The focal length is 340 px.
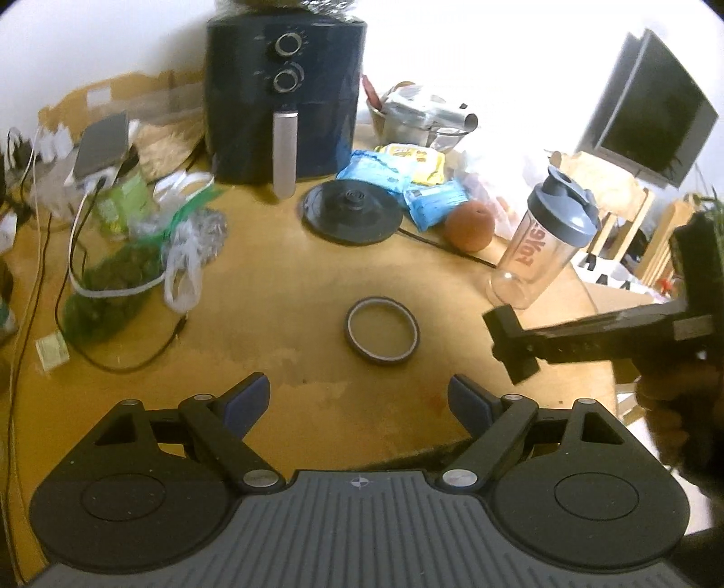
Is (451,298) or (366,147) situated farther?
(366,147)

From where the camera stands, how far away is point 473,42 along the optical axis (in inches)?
26.65

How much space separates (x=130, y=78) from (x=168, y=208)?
492 millimetres

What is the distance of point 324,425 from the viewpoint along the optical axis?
31.7 centimetres

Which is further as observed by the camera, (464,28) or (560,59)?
(560,59)

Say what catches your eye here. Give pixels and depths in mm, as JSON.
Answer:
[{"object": "orange", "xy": [469, 226], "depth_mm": 468}, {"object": "wooden table", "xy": [290, 290], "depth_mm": 410}, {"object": "dark tape roll", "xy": [383, 330], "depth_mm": 395}, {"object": "black block", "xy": [512, 344], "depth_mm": 246}, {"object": "dark air fryer", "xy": [285, 104], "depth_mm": 409}]

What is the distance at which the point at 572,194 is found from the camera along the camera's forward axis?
0.30m

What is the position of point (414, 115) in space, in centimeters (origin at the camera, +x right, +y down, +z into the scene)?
(9.7, -32.7, 52.2)

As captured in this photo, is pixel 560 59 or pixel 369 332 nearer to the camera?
pixel 369 332

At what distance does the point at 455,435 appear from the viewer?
0.33 meters

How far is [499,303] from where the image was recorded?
438 millimetres

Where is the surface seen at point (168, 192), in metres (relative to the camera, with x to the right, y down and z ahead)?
(-0.308, -0.176, 0.459)

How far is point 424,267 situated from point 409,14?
682mm

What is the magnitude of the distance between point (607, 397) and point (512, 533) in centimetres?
49.2

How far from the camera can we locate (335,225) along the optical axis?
0.47 metres

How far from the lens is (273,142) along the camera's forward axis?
41.0cm

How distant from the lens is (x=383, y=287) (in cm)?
43.5

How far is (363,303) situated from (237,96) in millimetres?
343
